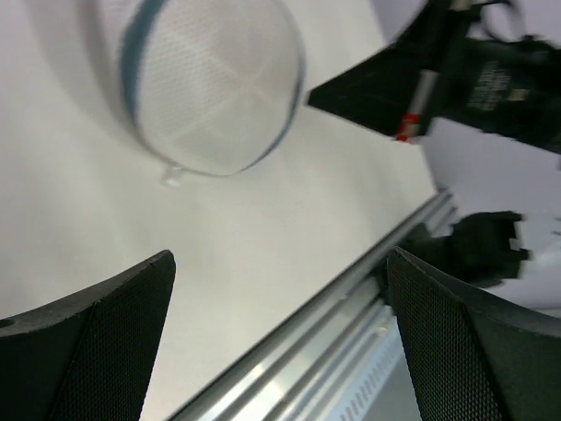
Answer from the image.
**Question:** Kindly provide the distance between point (437,359) and point (53,315). Measure in inches. Answer in JSON.
**Answer:** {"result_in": 3.9}

**Question:** Kindly provide the distance between point (62,268) and point (311,188). Measure in inches. Answer in JSON.
**Answer:** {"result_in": 10.3}

**Question:** Kindly provide the distance between point (207,112) and point (48,296). Measure in inches. Answer in JSON.
**Answer:** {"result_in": 6.0}

**Question:** Report the depth value at point (437,359). Measure in inches. Answer in JSON.
**Answer:** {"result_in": 3.9}

**Question:** depth from camera for point (311,188)
Measure in inches. Answer in JSON.
**Answer:** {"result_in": 16.0}

**Question:** Point (207,112) is it farther from camera than point (53,315)? Answer in JSON.
**Answer:** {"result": true}

**Question:** Estimate depth: point (48,296). Measure in inches. Answer in JSON.
**Answer:** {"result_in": 8.0}

